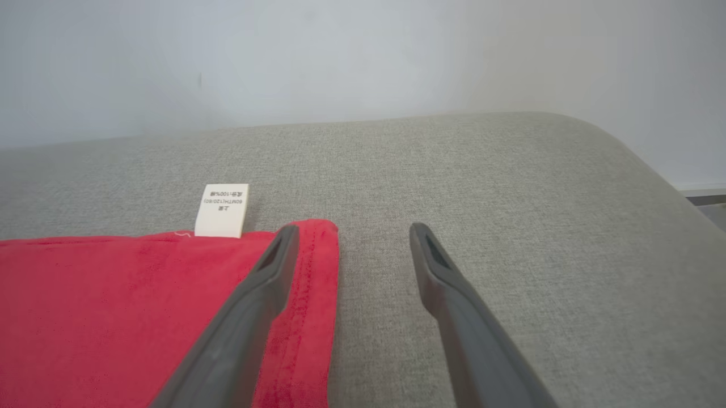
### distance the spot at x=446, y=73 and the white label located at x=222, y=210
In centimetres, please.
Looks like 34.3 cm.

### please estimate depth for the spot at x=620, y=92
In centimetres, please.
Looks like 38.6 cm.

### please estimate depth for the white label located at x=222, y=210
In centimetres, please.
Its depth is about 15.8 cm.

